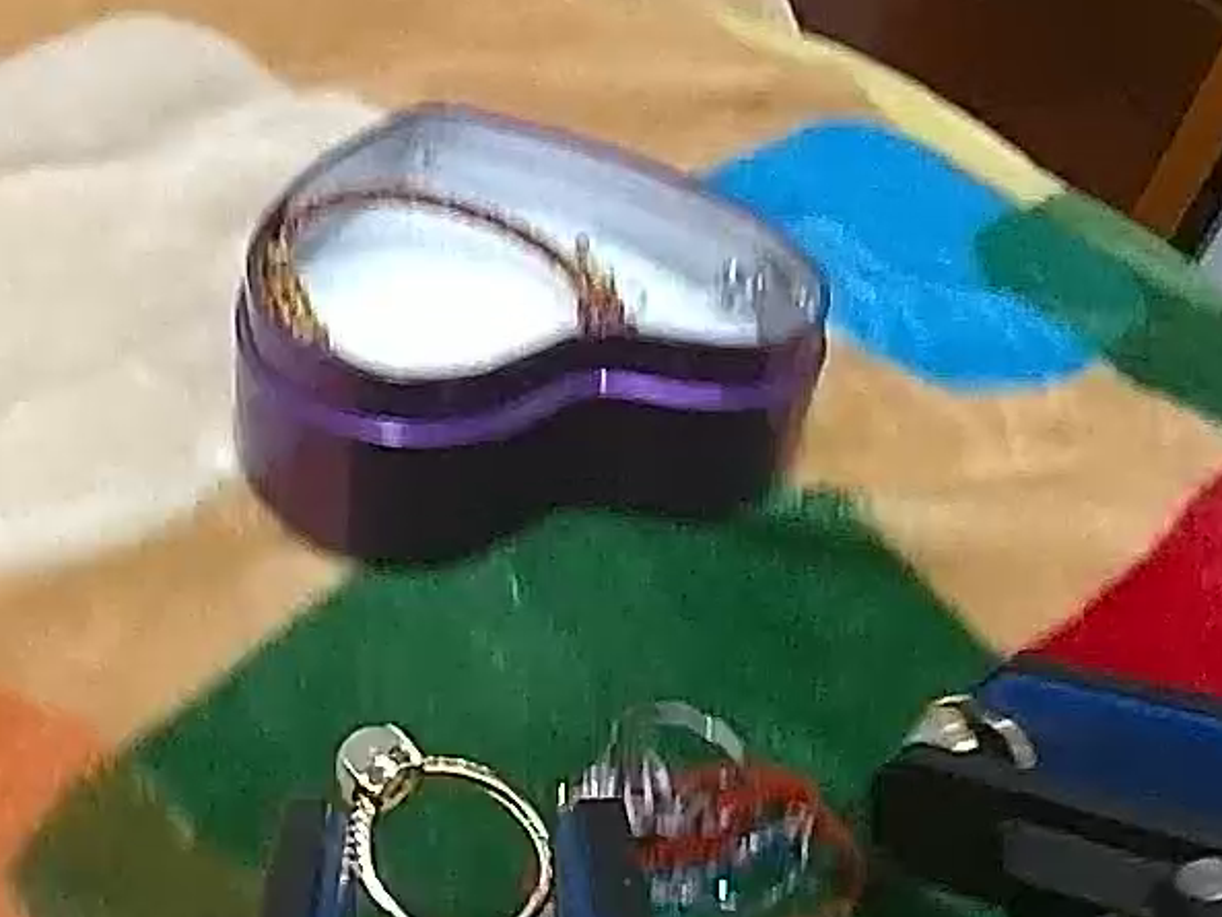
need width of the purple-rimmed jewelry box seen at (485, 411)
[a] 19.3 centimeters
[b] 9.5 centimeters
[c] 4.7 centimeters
b
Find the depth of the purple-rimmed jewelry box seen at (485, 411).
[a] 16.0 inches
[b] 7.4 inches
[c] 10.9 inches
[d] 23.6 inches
b
